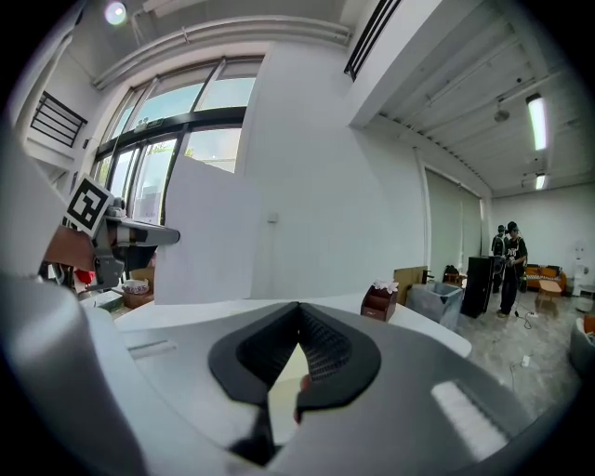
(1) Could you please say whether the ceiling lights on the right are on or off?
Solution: They are on.
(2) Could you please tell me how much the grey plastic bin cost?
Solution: I'm sorry, but the bin's price can't be told from this photo.
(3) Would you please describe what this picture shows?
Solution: This is a fisheye view from a gripper with black fingertips over a white table, in a white-walled room with tall windows on the left and people in dark clothes standing in the background on the right.
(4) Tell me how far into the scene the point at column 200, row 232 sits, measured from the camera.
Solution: Maybe 24.1 centimeters.
